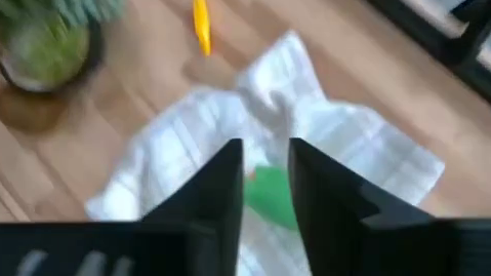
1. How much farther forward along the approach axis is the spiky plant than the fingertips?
approximately 7.9 inches
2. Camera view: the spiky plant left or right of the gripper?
left
